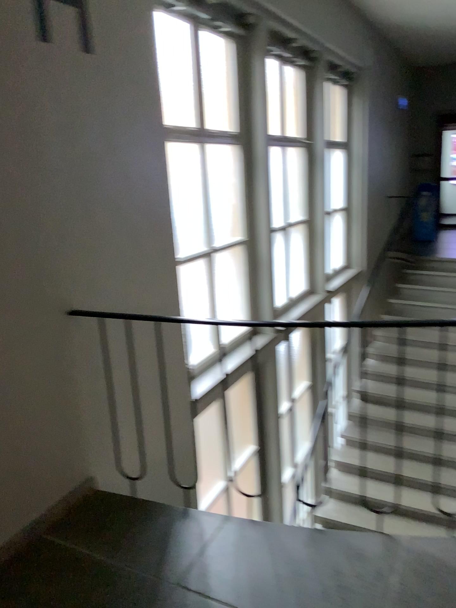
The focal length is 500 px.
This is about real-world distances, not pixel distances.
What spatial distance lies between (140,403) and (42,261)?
1046 millimetres

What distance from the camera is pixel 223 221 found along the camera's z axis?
165 inches

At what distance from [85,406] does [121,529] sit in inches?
23.7

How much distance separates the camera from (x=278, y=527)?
2.12 meters

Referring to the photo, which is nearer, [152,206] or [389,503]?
[389,503]

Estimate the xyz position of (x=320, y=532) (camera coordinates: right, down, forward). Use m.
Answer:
(0.39, 0.98, 2.10)

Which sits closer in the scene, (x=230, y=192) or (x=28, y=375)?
(x=28, y=375)

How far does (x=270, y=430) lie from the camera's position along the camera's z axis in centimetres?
491

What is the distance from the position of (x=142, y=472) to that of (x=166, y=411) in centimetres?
38

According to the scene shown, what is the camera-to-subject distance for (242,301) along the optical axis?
457cm

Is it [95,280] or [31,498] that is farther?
[95,280]

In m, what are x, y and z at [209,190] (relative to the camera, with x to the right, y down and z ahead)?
(-0.14, -0.83, 3.89)

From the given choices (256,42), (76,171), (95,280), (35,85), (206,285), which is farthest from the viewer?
(256,42)

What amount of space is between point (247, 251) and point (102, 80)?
7.73 feet

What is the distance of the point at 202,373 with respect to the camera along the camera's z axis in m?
3.83

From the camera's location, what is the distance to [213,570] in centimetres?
193

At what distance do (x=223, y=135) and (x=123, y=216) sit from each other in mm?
1789

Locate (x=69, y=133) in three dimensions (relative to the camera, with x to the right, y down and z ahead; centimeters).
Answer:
(-71, -73, 225)

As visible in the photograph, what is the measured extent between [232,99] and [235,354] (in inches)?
83.5

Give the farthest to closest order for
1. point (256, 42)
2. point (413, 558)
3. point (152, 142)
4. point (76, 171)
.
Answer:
point (256, 42) → point (152, 142) → point (76, 171) → point (413, 558)

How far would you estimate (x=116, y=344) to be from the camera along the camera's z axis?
264cm

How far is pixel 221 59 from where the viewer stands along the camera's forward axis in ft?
13.2

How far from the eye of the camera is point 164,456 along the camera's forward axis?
3.10 m
